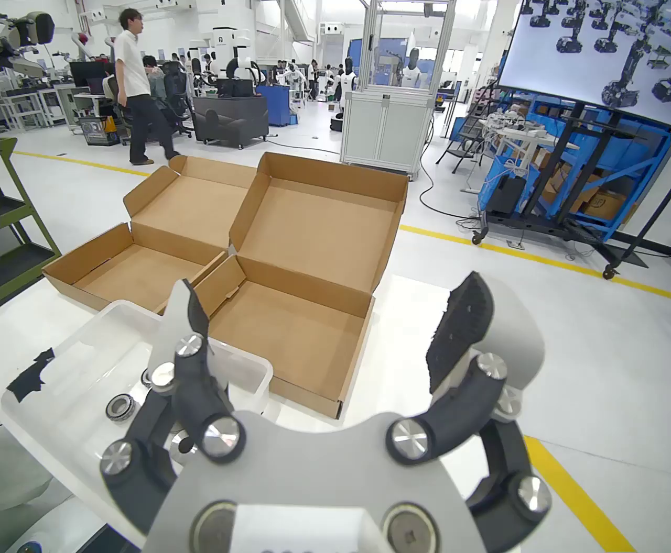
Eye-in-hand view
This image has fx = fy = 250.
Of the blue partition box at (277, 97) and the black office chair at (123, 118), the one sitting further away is the blue partition box.
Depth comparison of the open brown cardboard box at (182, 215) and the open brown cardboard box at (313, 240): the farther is the open brown cardboard box at (182, 215).
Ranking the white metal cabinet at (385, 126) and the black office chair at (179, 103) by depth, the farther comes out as the black office chair.
